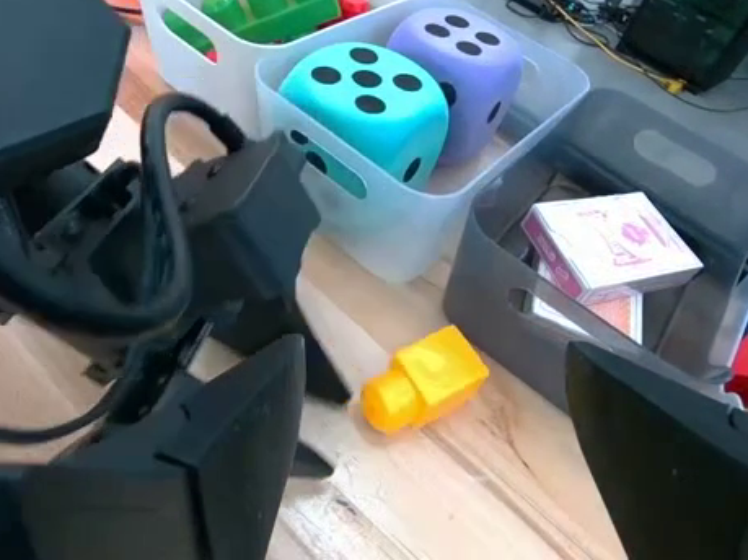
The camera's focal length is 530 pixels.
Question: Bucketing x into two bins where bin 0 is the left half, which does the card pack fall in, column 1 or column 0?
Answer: column 1

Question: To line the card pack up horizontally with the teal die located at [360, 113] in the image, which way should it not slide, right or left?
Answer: right

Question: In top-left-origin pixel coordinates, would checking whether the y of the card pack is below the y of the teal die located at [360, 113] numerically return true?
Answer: no

